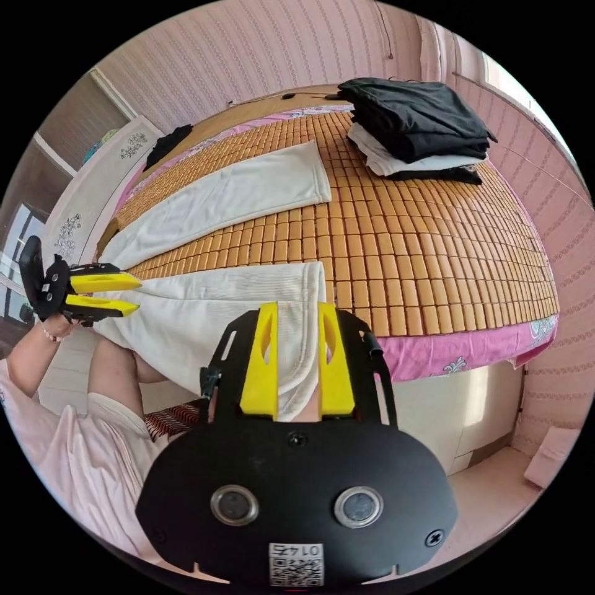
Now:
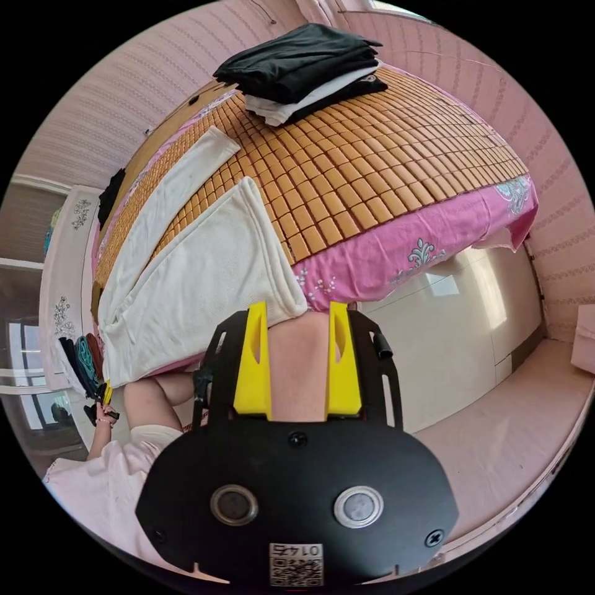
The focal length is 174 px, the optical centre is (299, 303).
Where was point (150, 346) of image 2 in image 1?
[147, 328]
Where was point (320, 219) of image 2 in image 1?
[392, 303]
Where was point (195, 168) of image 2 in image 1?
[274, 169]
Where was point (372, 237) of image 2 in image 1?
[429, 342]
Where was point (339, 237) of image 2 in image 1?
[403, 331]
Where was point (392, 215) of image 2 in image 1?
[452, 330]
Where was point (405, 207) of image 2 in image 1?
[464, 326]
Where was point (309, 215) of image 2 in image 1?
[384, 294]
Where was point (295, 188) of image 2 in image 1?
[378, 256]
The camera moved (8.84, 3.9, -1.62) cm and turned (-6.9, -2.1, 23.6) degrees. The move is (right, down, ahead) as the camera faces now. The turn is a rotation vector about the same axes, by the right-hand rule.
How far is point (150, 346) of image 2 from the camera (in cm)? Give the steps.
Same point in image 1: (147, 328)
Lens distortion: too large to triangulate
Estimated depth: about 33.0 cm
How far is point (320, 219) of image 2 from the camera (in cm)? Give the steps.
Same point in image 1: (392, 303)
Lens distortion: too large to triangulate
Estimated depth: about 22.0 cm
